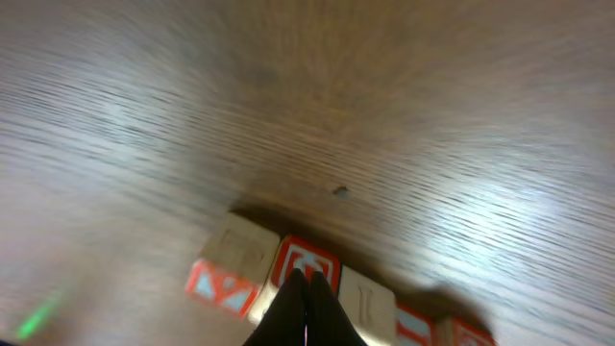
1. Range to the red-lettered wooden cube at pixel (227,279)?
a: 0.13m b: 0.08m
a
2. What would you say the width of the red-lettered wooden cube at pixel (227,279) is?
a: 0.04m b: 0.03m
b
